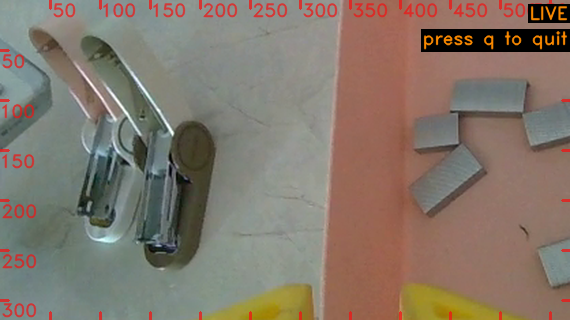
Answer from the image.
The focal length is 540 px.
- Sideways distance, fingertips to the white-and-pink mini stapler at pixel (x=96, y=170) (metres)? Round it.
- Left by 0.13 meters
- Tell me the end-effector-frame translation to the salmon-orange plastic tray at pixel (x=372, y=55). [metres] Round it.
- Right by 0.01 meters, up by 0.00 meters, forward by 0.12 meters
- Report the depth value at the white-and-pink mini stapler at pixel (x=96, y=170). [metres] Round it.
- 0.27 meters
